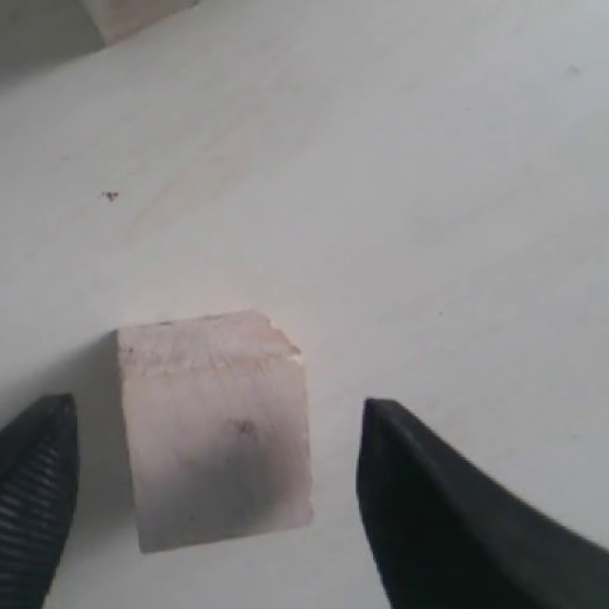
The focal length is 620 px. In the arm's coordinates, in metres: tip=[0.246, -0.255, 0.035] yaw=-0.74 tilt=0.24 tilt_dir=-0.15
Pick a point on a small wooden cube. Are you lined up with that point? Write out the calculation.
Small wooden cube: pixel (212, 386)
Where the gripper would land: (216, 415)
Gap right in the image ≈ 0.000 m
Gap up in the image ≈ 0.006 m
Image right, in the arm's axes = (cos(yaw), sin(yaw)) = (cos(-0.74), sin(-0.74)) = (0.738, -0.674)
Image up, in the arm's axes = (-sin(yaw), cos(yaw)) = (0.674, 0.738)
Move = gap right * image right + gap up * image up = 0.000 * (0.738, -0.674) + 0.006 * (0.674, 0.738) = (0.004, 0.004) m
Goal = tip + move = (0.246, -0.255) + (0.004, 0.004) = (0.250, -0.251) m
Length of the move = sqrt(0.004^2 + 0.004^2) = 0.006 m
Lined up (within 0.02 m)? 0.006 < 0.02, so yes
